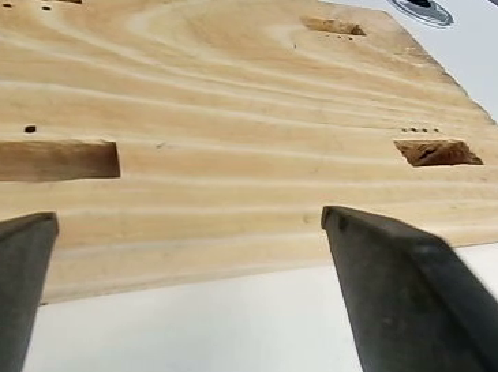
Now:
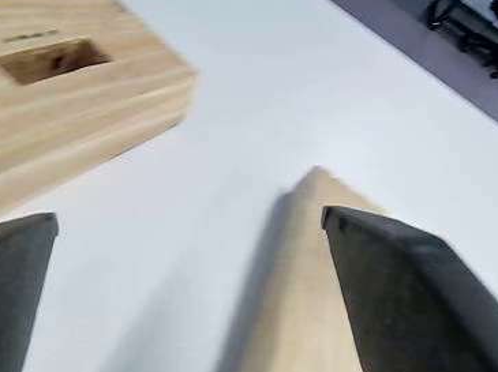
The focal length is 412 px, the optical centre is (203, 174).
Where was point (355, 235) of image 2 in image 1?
on the gripper
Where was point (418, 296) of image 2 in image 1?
on the gripper
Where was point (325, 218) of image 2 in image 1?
on the gripper
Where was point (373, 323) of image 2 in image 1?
on the gripper
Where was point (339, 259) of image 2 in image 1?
on the gripper
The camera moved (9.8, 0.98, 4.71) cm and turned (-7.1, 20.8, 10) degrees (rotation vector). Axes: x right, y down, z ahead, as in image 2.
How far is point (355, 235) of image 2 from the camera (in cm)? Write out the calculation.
Match in image 1: it moves with the camera, so can't triangulate
Depth by eye ≈ 8.6 cm
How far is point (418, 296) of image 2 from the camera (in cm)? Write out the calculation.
Match in image 1: it moves with the camera, so can't triangulate
Depth by eye ≈ 6.3 cm
